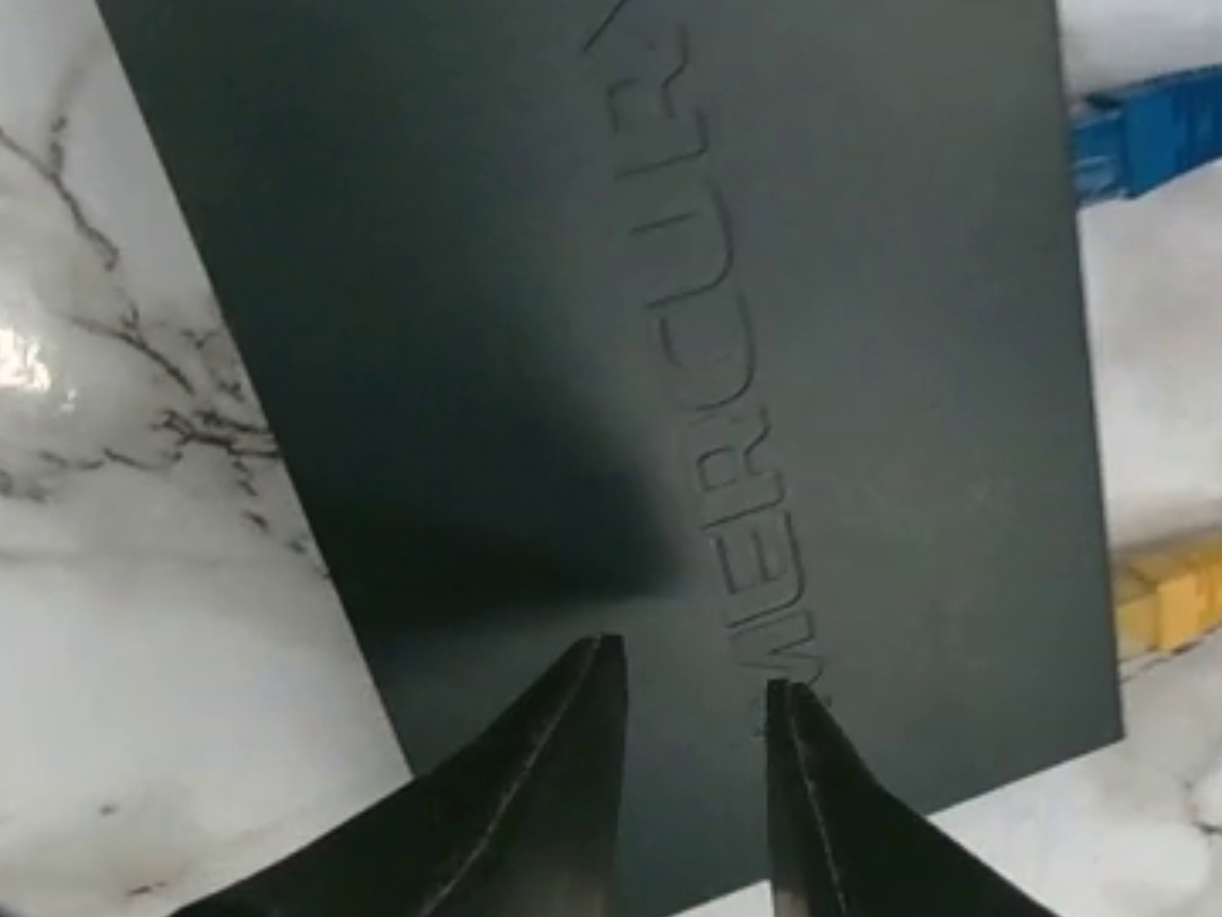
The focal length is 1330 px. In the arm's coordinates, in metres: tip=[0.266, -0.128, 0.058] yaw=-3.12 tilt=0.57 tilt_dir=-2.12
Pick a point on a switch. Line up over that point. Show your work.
Switch: pixel (653, 222)
Going straight down, the gripper lands at: (628, 631)
Gap right in the picture ≈ 0.004 m
Gap up in the picture ≈ 0.051 m
Picture right, in the arm's axes = (cos(yaw), sin(yaw)) = (cos(-3.12), sin(-3.12)) = (-1.000, -0.022)
Picture up, in the arm's axes = (-sin(yaw), cos(yaw)) = (0.022, -1.000)
Move = gap right × picture right + gap up × picture up = 0.004 × (-1.000, -0.022) + 0.051 × (0.022, -1.000) = (-0.003, -0.051) m
Goal = tip + move = (0.266, -0.128) + (-0.003, -0.051) = (0.263, -0.179) m
Length of the move = √((-0.003)² + (-0.051)²) = 0.051 m
Lined up already (within 0.02 m)? 0.051 ≥ 0.02, so no
